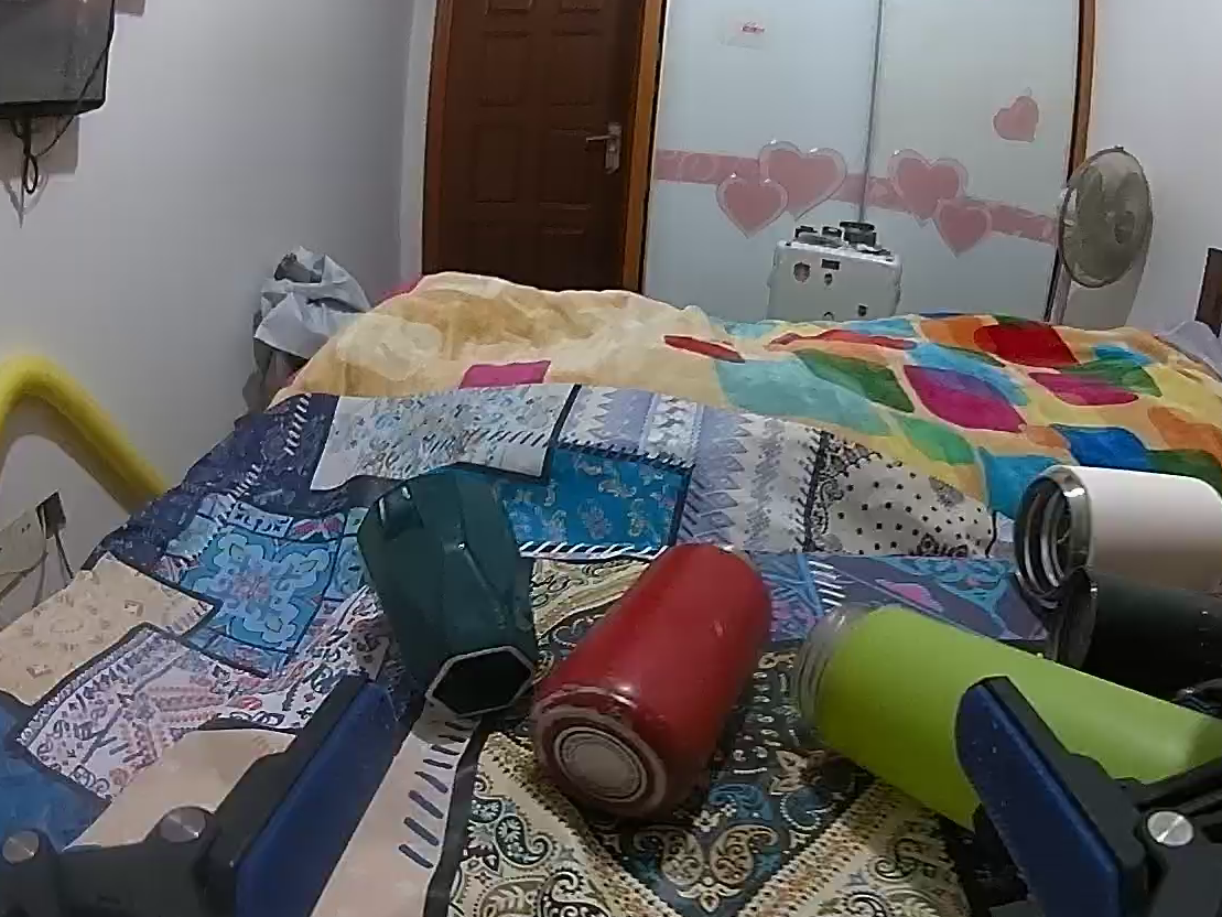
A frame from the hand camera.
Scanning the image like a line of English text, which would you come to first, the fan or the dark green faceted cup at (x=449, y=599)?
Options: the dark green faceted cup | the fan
the dark green faceted cup

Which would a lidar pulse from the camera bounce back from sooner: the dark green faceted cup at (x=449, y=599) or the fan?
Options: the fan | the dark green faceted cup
the dark green faceted cup

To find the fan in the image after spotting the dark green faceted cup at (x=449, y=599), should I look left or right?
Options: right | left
right

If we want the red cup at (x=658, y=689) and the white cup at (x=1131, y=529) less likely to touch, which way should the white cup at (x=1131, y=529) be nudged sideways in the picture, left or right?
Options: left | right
right

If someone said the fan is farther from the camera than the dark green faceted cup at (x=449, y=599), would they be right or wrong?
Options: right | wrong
right

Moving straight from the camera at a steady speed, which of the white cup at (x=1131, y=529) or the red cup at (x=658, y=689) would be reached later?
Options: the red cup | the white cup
the white cup

